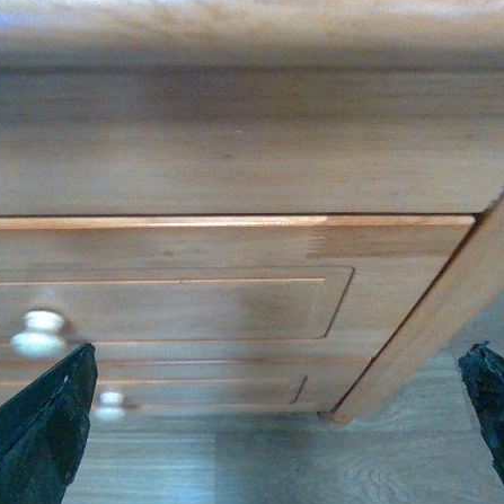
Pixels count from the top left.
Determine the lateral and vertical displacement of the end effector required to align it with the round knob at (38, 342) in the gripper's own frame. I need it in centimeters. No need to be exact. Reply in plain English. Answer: To center the round knob at (38, 342) on the tool axis, the gripper moves 10 centimeters to the left and 7 centimeters down.
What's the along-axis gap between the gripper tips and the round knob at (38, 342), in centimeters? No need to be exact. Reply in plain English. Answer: The forward distance from the fingertips along the tool axis to the round knob at (38, 342) is 8 centimeters.
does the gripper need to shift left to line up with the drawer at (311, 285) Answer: No.
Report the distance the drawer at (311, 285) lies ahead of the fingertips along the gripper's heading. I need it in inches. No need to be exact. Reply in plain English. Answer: Looking down the gripper's axis, the fingertips are behind the drawer at (311, 285) by 4 inches.
